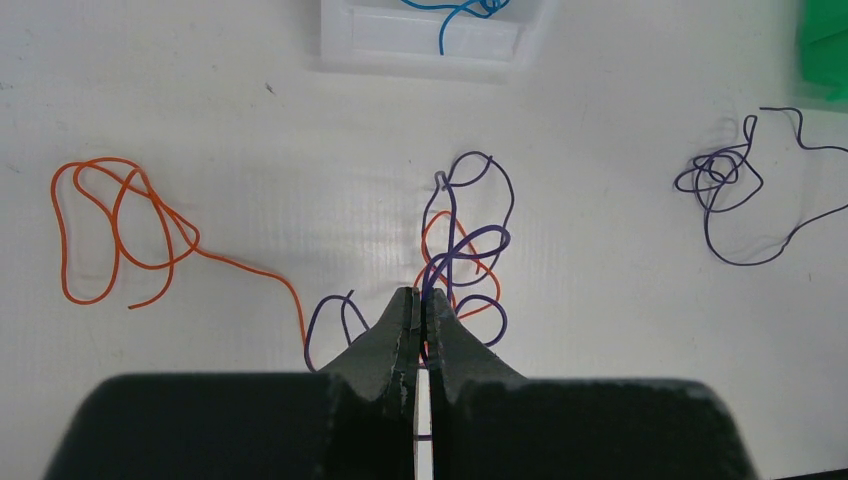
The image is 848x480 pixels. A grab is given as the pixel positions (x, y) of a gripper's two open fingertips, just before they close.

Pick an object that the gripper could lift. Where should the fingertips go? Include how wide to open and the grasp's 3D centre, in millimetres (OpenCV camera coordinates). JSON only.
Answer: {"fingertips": [[427, 314], [446, 220]], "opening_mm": 58, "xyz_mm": [4, 14, 266]}

